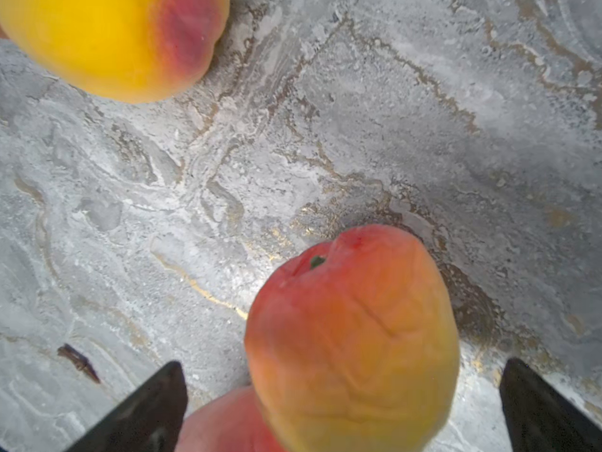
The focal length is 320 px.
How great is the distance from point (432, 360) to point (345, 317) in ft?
0.086

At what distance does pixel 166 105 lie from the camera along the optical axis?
179 mm

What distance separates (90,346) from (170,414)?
15.1 centimetres

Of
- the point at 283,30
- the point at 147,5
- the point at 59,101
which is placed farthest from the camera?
the point at 59,101

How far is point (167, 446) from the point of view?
3.79 inches

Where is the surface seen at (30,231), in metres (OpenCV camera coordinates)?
(-0.167, 0.002, 0.229)

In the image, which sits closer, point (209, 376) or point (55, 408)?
point (209, 376)

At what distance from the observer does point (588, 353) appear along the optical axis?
114 mm

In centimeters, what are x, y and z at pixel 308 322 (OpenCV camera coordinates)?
(0.3, 2.3, 8.8)

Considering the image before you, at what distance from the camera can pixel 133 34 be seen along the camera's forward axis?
0.115 m

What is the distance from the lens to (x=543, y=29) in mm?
106

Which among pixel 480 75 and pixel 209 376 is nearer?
pixel 480 75

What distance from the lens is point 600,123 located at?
10.3cm

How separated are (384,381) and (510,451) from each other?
97mm

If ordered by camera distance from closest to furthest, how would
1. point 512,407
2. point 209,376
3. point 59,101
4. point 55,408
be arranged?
point 512,407
point 209,376
point 59,101
point 55,408

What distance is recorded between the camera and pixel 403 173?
13.4 centimetres

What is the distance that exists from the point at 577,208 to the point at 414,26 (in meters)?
0.095

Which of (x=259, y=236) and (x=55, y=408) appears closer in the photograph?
(x=259, y=236)

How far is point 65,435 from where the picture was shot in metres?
0.234

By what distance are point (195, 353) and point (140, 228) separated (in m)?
0.071

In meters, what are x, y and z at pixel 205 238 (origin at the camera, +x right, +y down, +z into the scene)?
(-0.048, 0.005, 0.178)

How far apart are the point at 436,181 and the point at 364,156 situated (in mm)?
33

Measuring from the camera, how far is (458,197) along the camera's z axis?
126 mm
